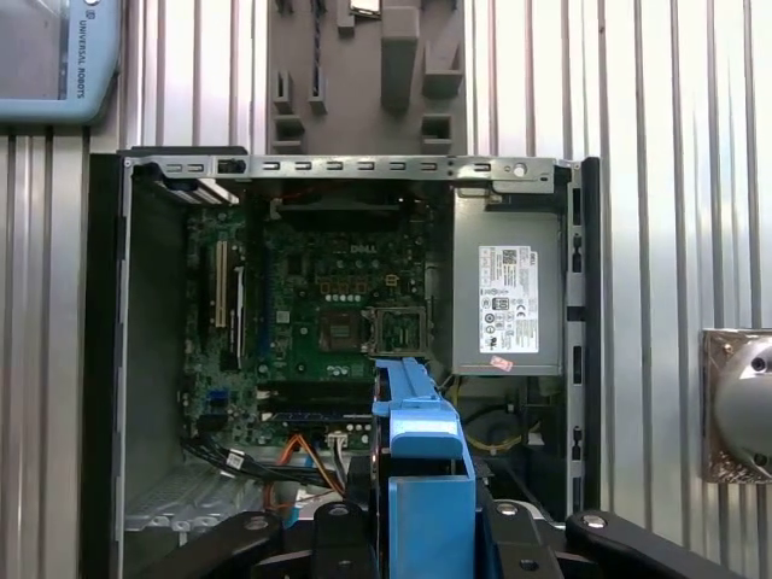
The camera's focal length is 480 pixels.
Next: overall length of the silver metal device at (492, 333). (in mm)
approx. 115 mm
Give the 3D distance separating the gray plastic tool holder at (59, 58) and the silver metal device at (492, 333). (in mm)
approx. 508 mm
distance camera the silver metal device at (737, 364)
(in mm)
approx. 480 mm
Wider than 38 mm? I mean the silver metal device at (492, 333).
yes
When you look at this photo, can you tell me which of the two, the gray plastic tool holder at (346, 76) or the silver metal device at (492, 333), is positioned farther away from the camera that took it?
the gray plastic tool holder
